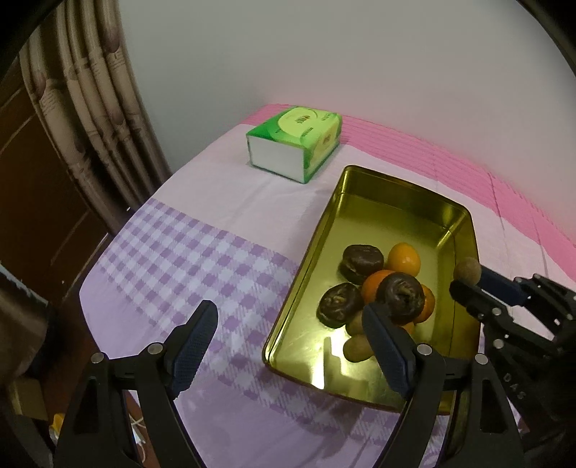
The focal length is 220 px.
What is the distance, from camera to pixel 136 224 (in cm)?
27.2

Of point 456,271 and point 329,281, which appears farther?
point 329,281

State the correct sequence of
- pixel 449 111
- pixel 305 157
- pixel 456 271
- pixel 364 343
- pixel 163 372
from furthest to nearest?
1. pixel 449 111
2. pixel 305 157
3. pixel 364 343
4. pixel 456 271
5. pixel 163 372

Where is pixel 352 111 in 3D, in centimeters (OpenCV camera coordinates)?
(14.6, -30.1, 42.6)

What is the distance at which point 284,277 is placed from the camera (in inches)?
8.63

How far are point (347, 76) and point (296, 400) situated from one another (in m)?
0.549

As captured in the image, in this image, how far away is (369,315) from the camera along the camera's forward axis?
0.103m

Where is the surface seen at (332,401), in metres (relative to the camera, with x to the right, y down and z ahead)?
(0.038, 0.137, 0.154)

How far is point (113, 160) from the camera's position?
26.93 inches

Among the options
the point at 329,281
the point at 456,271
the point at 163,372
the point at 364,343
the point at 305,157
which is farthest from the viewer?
the point at 305,157

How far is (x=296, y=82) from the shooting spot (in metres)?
0.427

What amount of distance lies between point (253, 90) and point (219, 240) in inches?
18.57

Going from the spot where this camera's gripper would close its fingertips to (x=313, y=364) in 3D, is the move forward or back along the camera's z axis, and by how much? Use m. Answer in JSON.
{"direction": "forward", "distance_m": 0.043}

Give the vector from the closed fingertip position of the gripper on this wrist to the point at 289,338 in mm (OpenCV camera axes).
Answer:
(0, 51, 57)

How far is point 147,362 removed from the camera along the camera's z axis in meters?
0.060

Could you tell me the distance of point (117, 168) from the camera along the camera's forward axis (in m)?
0.717

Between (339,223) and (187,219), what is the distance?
0.643 ft

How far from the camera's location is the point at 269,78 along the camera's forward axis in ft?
1.447

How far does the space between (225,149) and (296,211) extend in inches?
8.12

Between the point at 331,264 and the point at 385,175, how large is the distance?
0.129 m

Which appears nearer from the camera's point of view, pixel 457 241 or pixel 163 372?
pixel 163 372

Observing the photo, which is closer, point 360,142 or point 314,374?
point 314,374

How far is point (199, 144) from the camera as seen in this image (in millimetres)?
752

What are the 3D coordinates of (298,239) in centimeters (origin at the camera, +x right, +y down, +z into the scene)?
(1.1, -0.5, 24.6)

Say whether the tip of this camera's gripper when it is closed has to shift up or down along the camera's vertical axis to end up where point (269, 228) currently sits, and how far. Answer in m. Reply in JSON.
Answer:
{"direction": "up", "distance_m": 0.053}

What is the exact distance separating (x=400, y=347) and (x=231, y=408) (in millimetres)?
161

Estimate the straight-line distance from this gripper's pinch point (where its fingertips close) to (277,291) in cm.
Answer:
8.2
